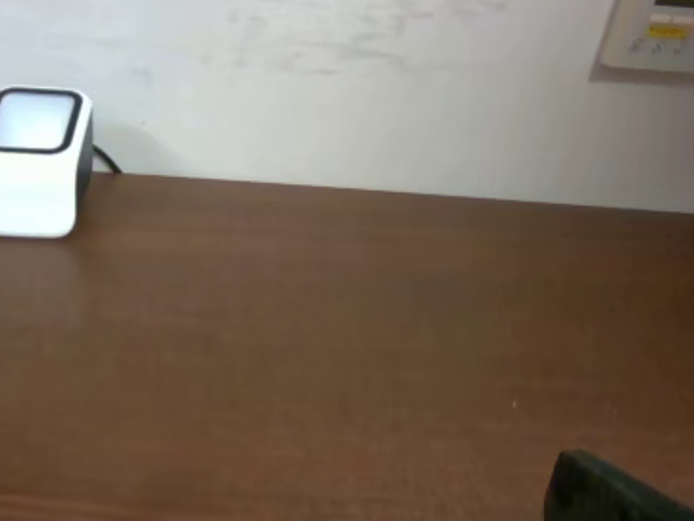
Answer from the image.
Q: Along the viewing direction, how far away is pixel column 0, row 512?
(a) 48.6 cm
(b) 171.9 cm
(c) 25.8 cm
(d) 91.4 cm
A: c
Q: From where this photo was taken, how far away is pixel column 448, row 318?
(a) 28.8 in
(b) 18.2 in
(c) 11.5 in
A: b
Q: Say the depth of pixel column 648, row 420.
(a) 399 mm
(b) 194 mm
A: a
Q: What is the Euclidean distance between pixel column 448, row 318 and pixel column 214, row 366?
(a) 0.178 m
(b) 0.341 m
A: a
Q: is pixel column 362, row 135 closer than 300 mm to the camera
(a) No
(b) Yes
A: a
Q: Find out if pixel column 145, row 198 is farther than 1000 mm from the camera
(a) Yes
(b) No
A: b
